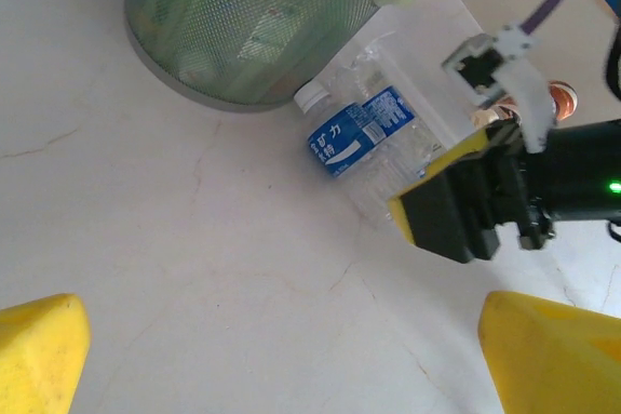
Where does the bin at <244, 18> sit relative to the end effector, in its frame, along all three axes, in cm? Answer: 2.6 cm to the left, 3.0 cm up and 24.3 cm forward, relative to the hand.
